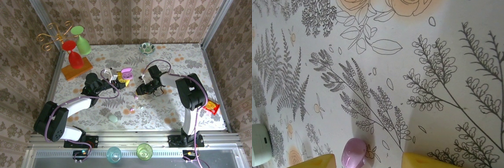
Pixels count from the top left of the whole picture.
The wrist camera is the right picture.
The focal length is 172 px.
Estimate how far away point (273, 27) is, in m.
0.194
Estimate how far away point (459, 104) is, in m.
0.073
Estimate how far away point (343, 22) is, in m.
0.115
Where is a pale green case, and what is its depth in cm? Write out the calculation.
Position in the image: (257, 144)
Endpoints: (253, 124), (261, 164)
Apparent size = √((261 − 253)² + (164 − 124)²) = 41 px
Actual size ≈ 5.7 cm
Depth = focal length × actual size ÷ apparent size = 172 × 5.7 ÷ 41 = 23.9 cm
